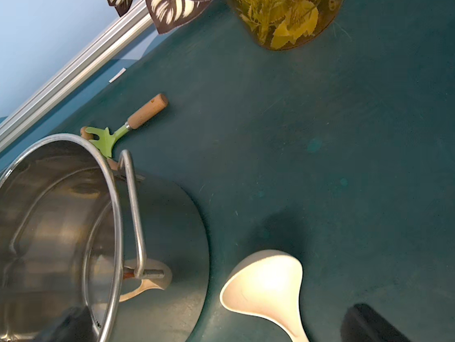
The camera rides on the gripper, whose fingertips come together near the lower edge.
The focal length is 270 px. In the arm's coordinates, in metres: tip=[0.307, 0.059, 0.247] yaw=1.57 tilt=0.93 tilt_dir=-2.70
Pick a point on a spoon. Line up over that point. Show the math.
Spoon: at (261, 287)
Spot straight below the gripper: (322, 297)
Offset right in the image: about -0.052 m
Offset up in the image: about 0.009 m
Image right, in the arm's axes = (cos(yaw), sin(yaw)) = (cos(1.57), sin(1.57)) = (0.001, 1.000)
Image up, in the arm's axes = (-sin(yaw), cos(yaw)) = (-1.000, 0.001)
Move = offset right * image right + offset up * image up = -0.052 * (0.001, 1.000) + 0.009 * (-1.000, 0.001) = (-0.009, -0.052) m
New position = tip + move = (0.307, 0.059) + (-0.009, -0.052) = (0.298, 0.007) m
Length of the move = sqrt((-0.009)^2 + (-0.052)^2) = 0.053 m
Lined up already (within 0.02 m)? 0.053 >= 0.02, so no
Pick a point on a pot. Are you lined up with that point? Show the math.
Pot: at (55, 232)
Spot straight below the gripper: (322, 297)
Offset right in the image: about -0.352 m
Offset up in the image: about 0.075 m
Image right, in the arm's axes = (cos(yaw), sin(yaw)) = (cos(1.57), sin(1.57)) = (0.001, 1.000)
Image up, in the arm's axes = (-sin(yaw), cos(yaw)) = (-1.000, 0.001)
Move = offset right * image right + offset up * image up = -0.352 * (0.001, 1.000) + 0.075 * (-1.000, 0.001) = (-0.075, -0.352) m
New position = tip + move = (0.307, 0.059) + (-0.075, -0.352) = (0.232, -0.293) m
Length of the move = sqrt((-0.075)^2 + (-0.352)^2) = 0.360 m
Lined up (within 0.02 m)? 0.360 >= 0.02, so no
